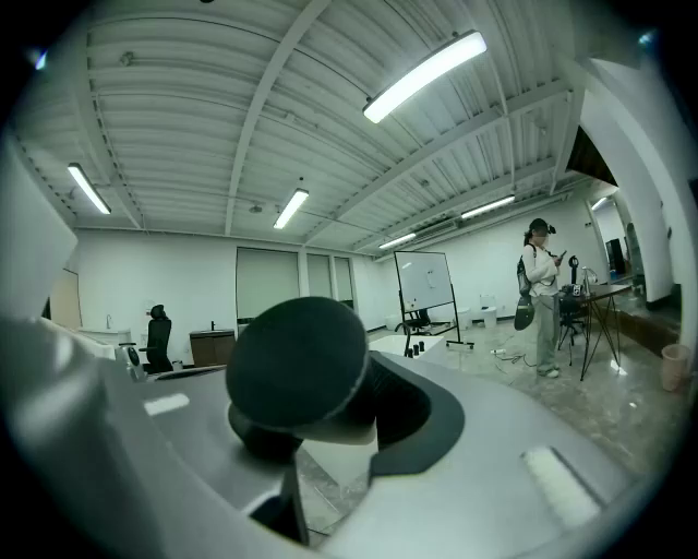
Estimate how far from the lens pixel (238,248) is. Answer in metres. Number only.
3.48
Calculate the distance from pixel (241,251) to pixel (238,248). Answer in metres. Number only.
0.11
the depth at pixel (456,226) (metres)? Number only.
3.83
Can you estimate how far pixel (321,157) is from pixel (236,137) (metres)? Number only.
1.06
